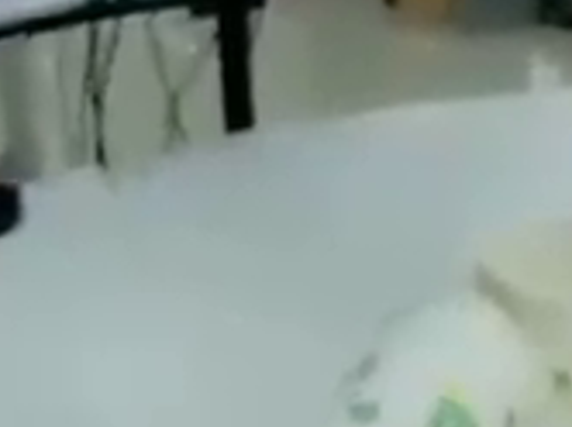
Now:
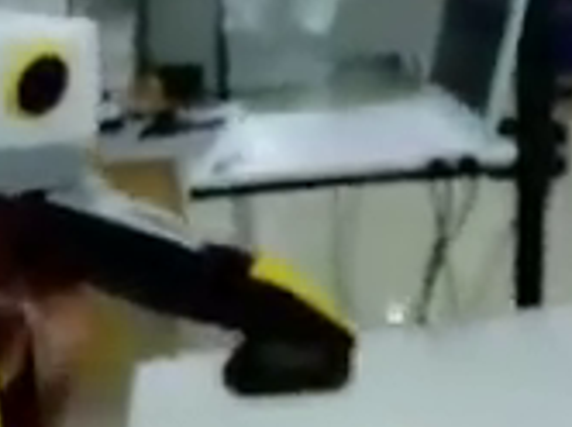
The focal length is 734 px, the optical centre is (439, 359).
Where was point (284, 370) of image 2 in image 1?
out of view
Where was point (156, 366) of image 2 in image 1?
out of view
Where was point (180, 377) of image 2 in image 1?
out of view
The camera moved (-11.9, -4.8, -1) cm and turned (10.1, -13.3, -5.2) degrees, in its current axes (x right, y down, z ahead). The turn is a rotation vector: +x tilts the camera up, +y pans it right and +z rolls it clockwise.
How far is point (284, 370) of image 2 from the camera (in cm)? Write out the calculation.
In image 1: out of view, so can't triangulate
Depth ≈ 52.3 cm
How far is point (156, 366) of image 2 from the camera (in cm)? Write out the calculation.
In image 1: out of view, so can't triangulate
Depth ≈ 56.0 cm
